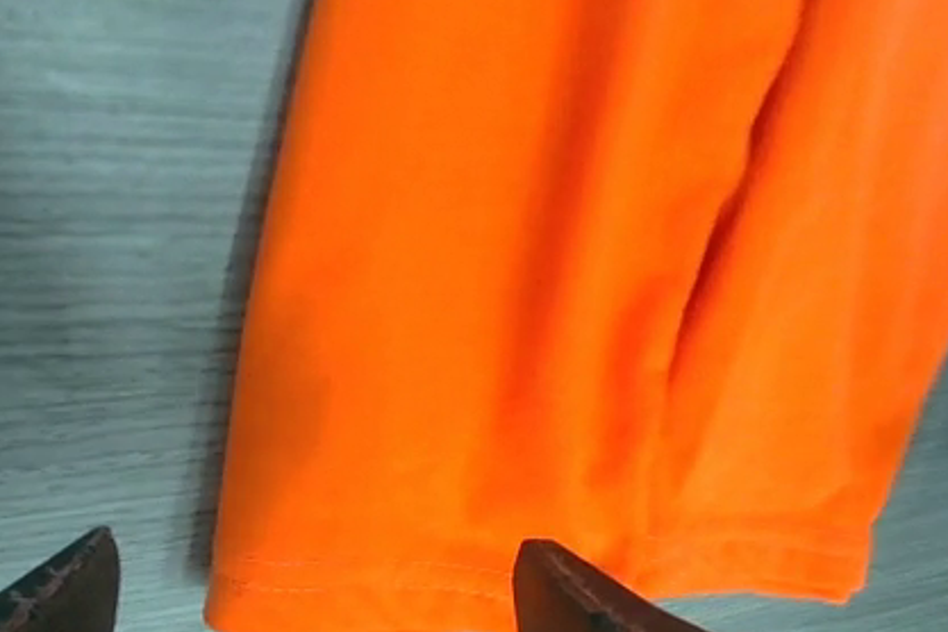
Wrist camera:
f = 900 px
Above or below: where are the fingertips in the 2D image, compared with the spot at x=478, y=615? above
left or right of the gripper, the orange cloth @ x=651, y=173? right
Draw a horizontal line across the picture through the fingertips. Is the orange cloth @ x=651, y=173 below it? no
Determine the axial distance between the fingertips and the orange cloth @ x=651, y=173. 8.1 cm
